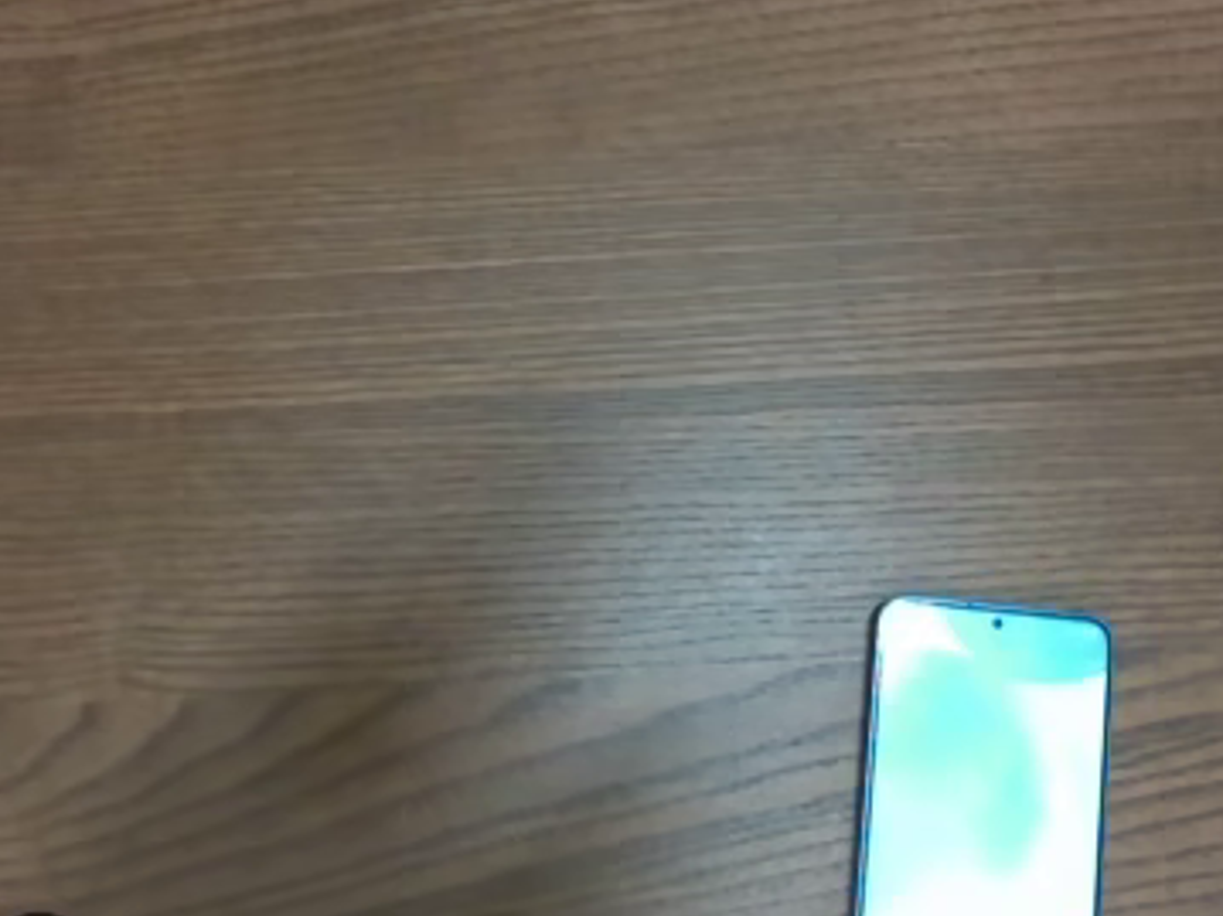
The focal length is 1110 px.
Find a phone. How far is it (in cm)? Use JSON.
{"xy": [979, 853], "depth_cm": 34.1}
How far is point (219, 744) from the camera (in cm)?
34.2
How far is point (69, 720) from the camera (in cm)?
34.0
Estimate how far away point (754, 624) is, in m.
0.354
